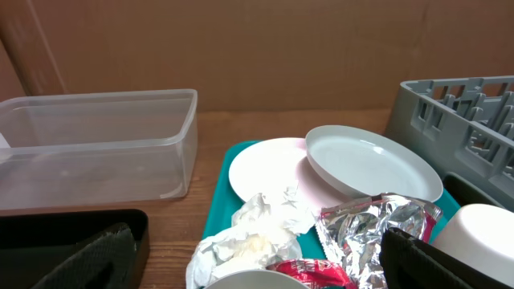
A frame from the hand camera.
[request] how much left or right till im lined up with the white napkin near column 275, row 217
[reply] right 1.7cm
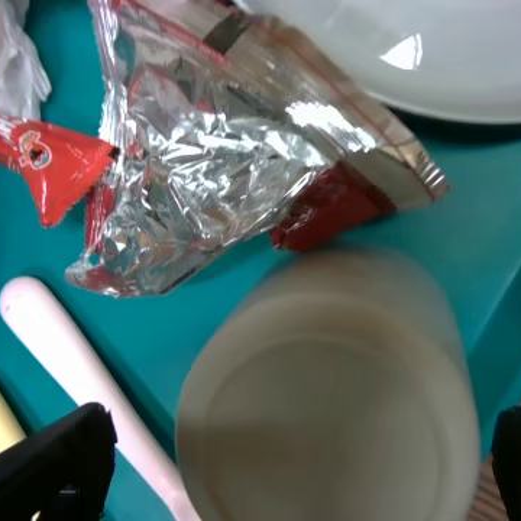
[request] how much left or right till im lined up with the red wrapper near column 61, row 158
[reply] left 8.4cm
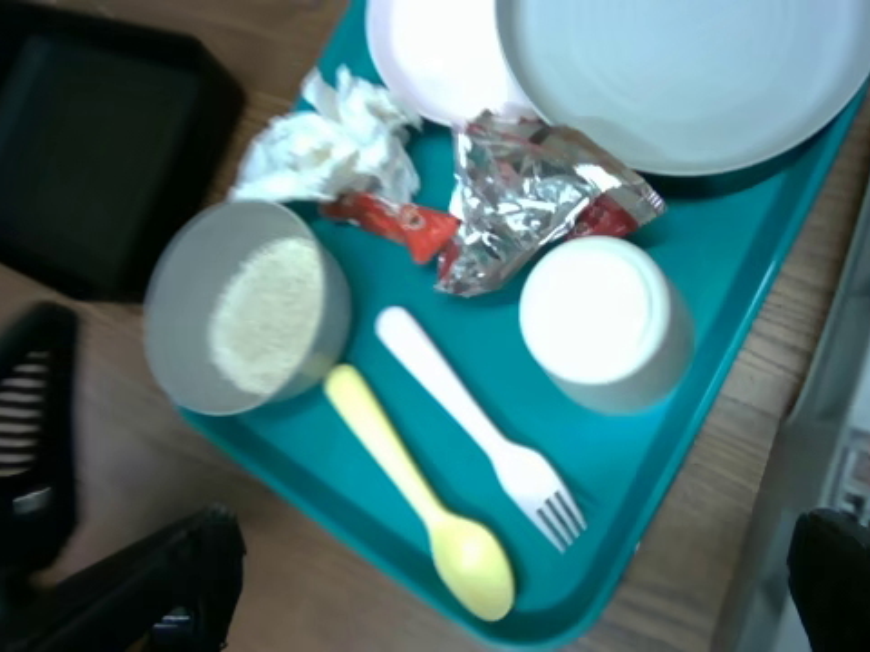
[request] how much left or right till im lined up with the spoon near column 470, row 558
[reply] left 2.3cm
